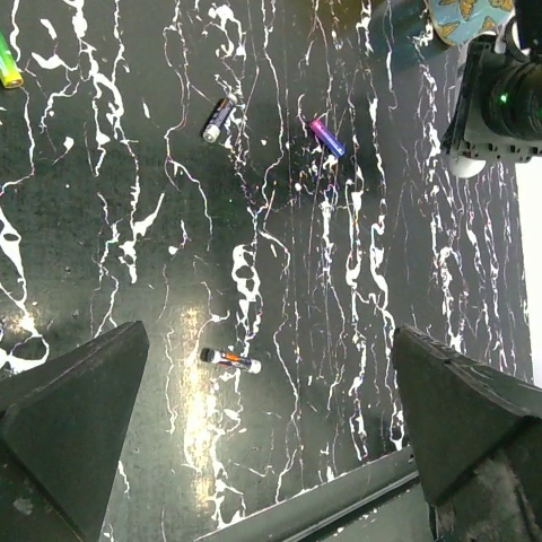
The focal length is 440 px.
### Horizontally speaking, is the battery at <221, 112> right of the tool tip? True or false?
False

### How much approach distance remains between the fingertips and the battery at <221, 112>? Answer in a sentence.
Counting only the direction the gripper points, the battery at <221, 112> is ahead of the jaw tips by 22.1 cm.

